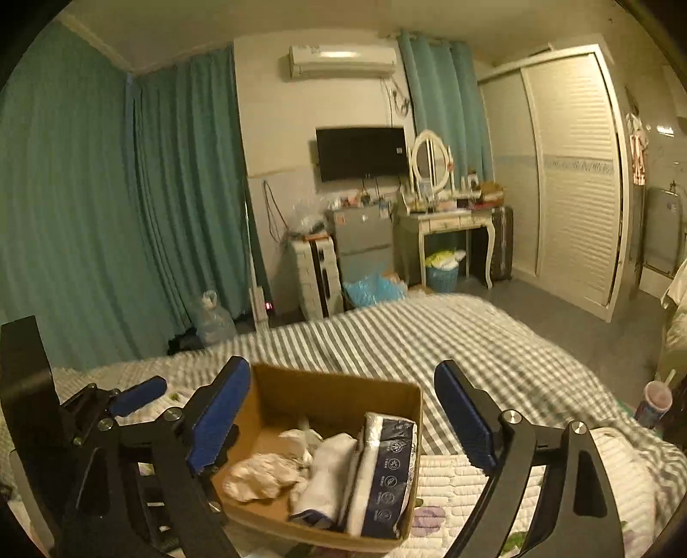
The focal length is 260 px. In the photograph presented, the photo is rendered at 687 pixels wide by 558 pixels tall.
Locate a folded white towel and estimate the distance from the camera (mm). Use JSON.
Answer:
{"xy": [329, 477], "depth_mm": 229}

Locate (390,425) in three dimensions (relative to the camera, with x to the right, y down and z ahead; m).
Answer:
(0.043, 0.123, 0.212)

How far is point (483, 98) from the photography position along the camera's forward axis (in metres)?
1.865

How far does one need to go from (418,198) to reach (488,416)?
2.124 m

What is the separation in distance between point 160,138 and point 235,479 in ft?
7.579

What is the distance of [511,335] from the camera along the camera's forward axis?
43.5 cm

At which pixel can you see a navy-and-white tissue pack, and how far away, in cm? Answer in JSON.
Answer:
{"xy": [387, 472], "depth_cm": 17.9}

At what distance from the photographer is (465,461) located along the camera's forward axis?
0.259m

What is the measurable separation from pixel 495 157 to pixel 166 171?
296.4cm

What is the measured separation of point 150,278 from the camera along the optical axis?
1.694 metres

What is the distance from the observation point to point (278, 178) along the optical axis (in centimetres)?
186.1

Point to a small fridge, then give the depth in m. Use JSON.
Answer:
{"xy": [365, 241], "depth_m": 1.784}

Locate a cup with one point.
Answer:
[653,404]

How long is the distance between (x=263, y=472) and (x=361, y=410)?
0.143 m

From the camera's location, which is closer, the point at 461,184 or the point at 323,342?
the point at 323,342

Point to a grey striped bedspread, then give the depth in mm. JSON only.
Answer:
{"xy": [430, 339], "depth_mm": 480}

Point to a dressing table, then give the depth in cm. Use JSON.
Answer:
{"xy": [451, 219], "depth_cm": 183.3}

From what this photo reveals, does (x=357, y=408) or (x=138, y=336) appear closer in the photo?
(x=357, y=408)

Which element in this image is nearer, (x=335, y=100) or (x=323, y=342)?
(x=323, y=342)

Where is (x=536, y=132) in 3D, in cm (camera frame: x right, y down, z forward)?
(160.8, -129.1, 146.5)

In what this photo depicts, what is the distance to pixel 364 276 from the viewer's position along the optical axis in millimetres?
1849

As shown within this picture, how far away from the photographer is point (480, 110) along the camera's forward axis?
6.290ft

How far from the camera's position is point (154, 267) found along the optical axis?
1747 mm
